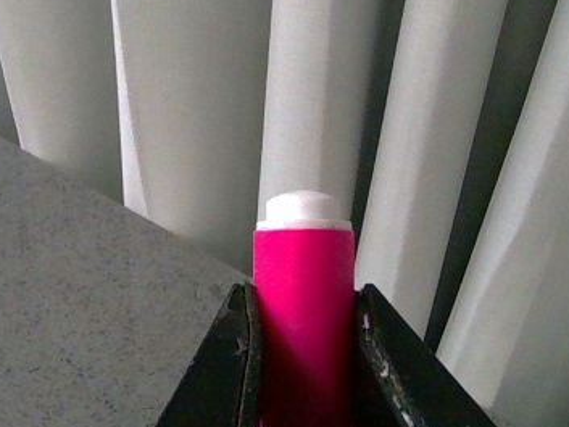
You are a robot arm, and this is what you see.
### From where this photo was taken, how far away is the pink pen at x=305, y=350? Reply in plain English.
Around 3.5 inches.

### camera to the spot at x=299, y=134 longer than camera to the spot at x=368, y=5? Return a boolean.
true

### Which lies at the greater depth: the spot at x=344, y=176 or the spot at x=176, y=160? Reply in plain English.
The spot at x=176, y=160.

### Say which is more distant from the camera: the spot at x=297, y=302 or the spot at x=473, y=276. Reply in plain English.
The spot at x=473, y=276 is the farther one.

